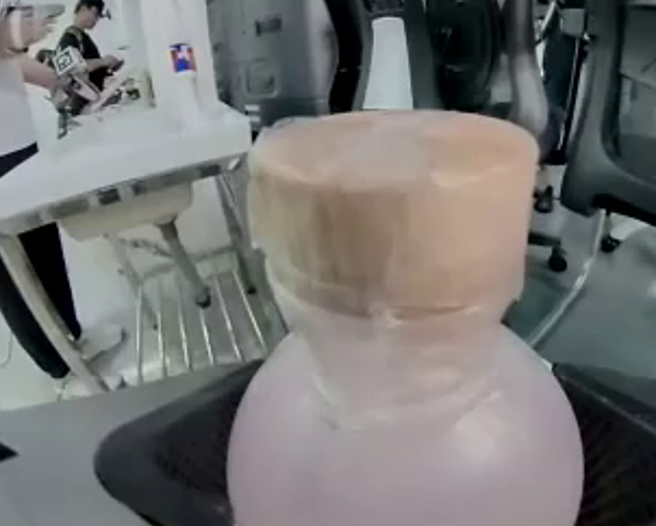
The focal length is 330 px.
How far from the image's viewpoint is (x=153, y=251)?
1.327m

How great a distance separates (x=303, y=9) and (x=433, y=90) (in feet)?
2.059

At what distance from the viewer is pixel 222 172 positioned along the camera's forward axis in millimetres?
552

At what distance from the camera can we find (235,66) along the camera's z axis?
1072mm

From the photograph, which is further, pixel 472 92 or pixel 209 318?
pixel 209 318

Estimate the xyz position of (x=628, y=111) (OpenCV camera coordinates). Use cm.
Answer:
(36.6, -18.0, 26.7)

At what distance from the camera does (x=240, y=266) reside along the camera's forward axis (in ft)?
4.033

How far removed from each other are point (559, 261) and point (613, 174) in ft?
1.841

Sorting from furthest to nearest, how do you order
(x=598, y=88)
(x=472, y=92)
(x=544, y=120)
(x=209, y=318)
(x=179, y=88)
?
(x=209, y=318) → (x=179, y=88) → (x=472, y=92) → (x=544, y=120) → (x=598, y=88)

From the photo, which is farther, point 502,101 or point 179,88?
point 179,88

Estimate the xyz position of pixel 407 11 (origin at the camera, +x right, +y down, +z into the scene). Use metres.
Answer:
(0.103, -0.381, 0.401)

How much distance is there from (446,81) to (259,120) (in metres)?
0.768

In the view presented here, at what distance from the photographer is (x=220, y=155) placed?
1.729 feet

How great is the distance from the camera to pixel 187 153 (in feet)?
1.653

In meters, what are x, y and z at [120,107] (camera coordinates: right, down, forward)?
(-1.168, -0.776, 1.610)

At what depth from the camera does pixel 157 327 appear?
106.7 cm

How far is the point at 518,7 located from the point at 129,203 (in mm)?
691

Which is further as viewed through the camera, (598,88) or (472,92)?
(472,92)

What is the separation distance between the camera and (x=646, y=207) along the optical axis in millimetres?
265

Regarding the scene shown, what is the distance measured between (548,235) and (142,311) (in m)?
1.315

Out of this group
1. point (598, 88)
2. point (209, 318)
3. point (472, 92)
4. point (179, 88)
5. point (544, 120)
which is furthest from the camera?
point (209, 318)

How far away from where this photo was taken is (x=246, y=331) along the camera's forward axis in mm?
976

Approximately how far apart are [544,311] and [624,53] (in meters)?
0.596
